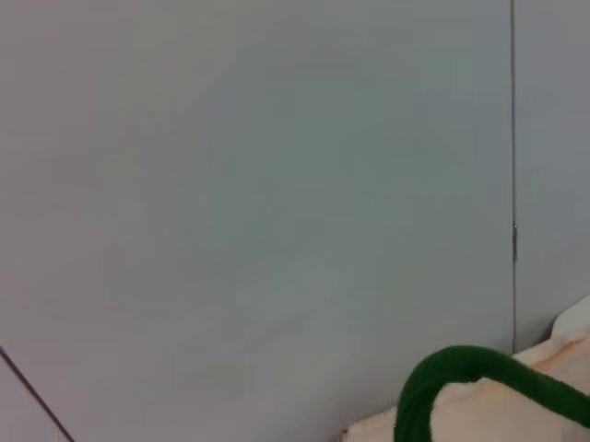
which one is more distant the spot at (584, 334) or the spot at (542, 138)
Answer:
the spot at (584, 334)
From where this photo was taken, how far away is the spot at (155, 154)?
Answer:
~32.4 centimeters
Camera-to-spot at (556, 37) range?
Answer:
~42.3 centimeters
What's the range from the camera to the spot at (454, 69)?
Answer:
~39.5 centimeters
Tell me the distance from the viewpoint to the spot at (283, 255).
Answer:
~39.7 centimeters
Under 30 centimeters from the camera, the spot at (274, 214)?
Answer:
no
